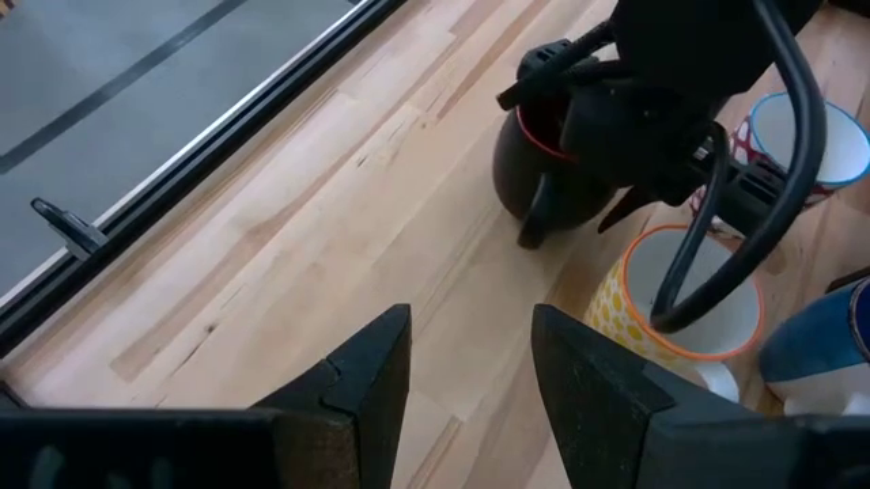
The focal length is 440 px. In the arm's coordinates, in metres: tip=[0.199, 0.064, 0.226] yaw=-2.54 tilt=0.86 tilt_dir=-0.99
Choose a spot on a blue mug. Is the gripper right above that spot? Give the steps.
Blue mug: at (813, 359)
Spot straight below the gripper: (446, 435)
Gap right in the picture: about 0.235 m
Gap up in the picture: about 0.038 m
Picture right, in the arm's axes = (cos(yaw), sin(yaw)) = (cos(-2.54), sin(-2.54)) = (-0.824, -0.566)
Picture up, in the arm's axes = (-sin(yaw), cos(yaw)) = (0.566, -0.824)
Move = gap right * picture right + gap up * picture up = 0.235 * (-0.824, -0.566) + 0.038 * (0.566, -0.824) = (-0.172, -0.164) m
New position = tip + move = (0.199, 0.064) + (-0.172, -0.164) = (0.027, -0.100) m
Length of the move = sqrt((-0.172)^2 + (-0.164)^2) = 0.238 m
Lined up (within 0.02 m)? 0.238 >= 0.02, so no
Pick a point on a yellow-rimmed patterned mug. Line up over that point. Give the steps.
Yellow-rimmed patterned mug: at (721, 337)
Spot straight below the gripper: (446, 435)
Gap right in the picture: about 0.168 m
Gap up in the picture: about 0.047 m
Picture right, in the arm's axes = (cos(yaw), sin(yaw)) = (cos(-2.54), sin(-2.54)) = (-0.824, -0.566)
Picture up, in the arm's axes = (-sin(yaw), cos(yaw)) = (0.566, -0.824)
Move = gap right * picture right + gap up * picture up = 0.168 * (-0.824, -0.566) + 0.047 * (0.566, -0.824) = (-0.112, -0.134) m
New position = tip + move = (0.199, 0.064) + (-0.112, -0.134) = (0.087, -0.070) m
Length of the move = sqrt((-0.112)^2 + (-0.134)^2) = 0.175 m
Already lined up (within 0.02 m)? 0.175 >= 0.02, so no
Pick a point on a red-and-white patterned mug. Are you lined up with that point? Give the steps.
Red-and-white patterned mug: at (763, 136)
Spot straight below the gripper: (446, 435)
Gap right in the picture: about 0.245 m
Gap up in the picture: about 0.205 m
Picture right, in the arm's axes = (cos(yaw), sin(yaw)) = (cos(-2.54), sin(-2.54)) = (-0.824, -0.566)
Picture up, in the arm's axes = (-sin(yaw), cos(yaw)) = (0.566, -0.824)
Move = gap right * picture right + gap up * picture up = 0.245 * (-0.824, -0.566) + 0.205 * (0.566, -0.824) = (-0.086, -0.308) m
New position = tip + move = (0.199, 0.064) + (-0.086, -0.308) = (0.113, -0.244) m
Length of the move = sqrt((-0.086)^2 + (-0.308)^2) = 0.320 m
Lined up (within 0.02 m)? 0.320 >= 0.02, so no
